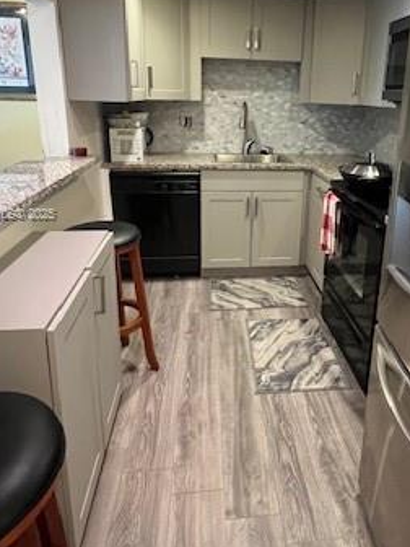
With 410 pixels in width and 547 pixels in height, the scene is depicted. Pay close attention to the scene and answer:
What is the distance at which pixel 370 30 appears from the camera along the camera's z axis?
8.68 feet

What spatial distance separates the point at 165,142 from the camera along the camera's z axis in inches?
140

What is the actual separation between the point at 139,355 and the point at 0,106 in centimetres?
220

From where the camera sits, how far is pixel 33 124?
3291 mm

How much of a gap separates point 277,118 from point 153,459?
2802mm

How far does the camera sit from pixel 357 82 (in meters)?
2.88

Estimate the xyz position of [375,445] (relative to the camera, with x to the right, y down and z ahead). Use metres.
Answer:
(0.58, 0.56, 1.42)

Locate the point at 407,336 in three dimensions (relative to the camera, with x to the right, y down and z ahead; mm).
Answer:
(578, 170, 1142)

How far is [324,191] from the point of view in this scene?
9.11ft

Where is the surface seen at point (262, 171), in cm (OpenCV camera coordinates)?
(46, -79, 306)

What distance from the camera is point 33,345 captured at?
120 centimetres

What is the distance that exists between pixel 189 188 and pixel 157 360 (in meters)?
1.31

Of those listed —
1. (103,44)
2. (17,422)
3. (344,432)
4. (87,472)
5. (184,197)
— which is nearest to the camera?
(17,422)

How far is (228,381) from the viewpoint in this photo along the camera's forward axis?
2.30 m

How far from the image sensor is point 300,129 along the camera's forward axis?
11.5 feet

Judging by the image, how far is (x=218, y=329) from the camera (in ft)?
9.01

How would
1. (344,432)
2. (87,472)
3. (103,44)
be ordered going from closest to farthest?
(87,472), (344,432), (103,44)

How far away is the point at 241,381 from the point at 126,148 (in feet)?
6.17

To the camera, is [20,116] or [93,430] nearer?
[93,430]

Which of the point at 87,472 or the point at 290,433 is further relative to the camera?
the point at 290,433

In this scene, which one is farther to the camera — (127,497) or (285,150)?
(285,150)

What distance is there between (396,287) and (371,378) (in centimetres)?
39

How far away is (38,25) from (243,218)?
1.81 meters
